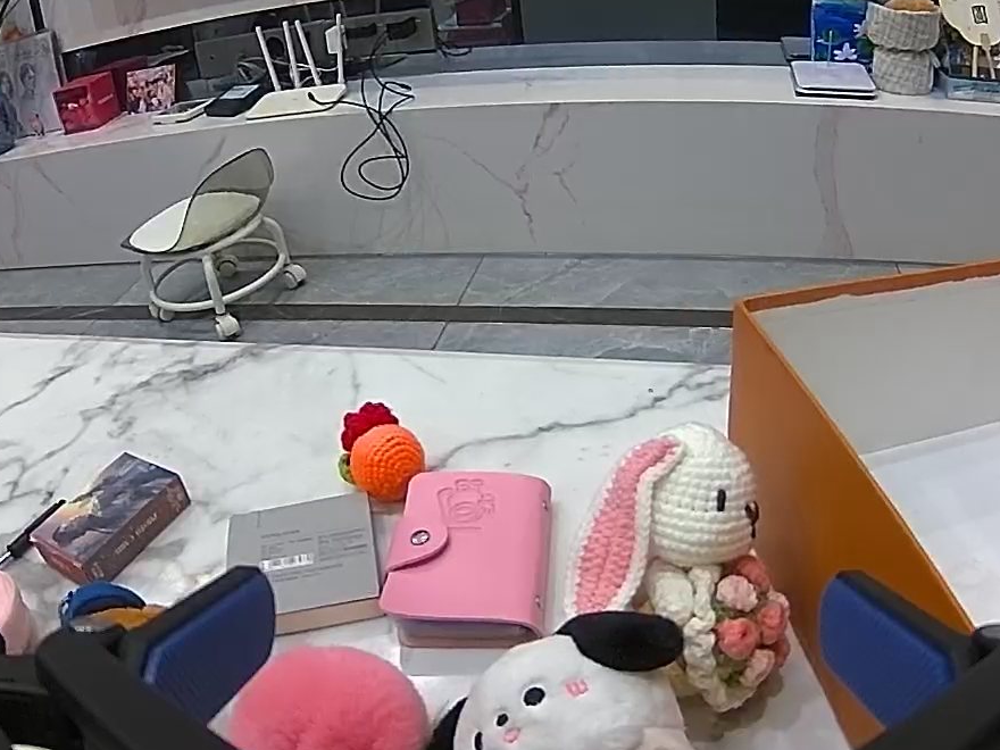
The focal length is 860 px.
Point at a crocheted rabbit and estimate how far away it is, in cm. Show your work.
Position in the image: (669, 534)
Edge pixels: (602, 489), (786, 624)
Size in the image = √((786 − 602)² + (624 − 489)²) = 228 px
Actual size ≈ 9.3 cm
Distance = focal length × actual size / size in the image = 860 × 9.3 / 228 = 35.1 cm
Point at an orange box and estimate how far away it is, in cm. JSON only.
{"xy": [992, 436], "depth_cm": 47.0}
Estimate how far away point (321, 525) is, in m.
0.445
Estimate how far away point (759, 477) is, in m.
0.404
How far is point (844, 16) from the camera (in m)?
1.494
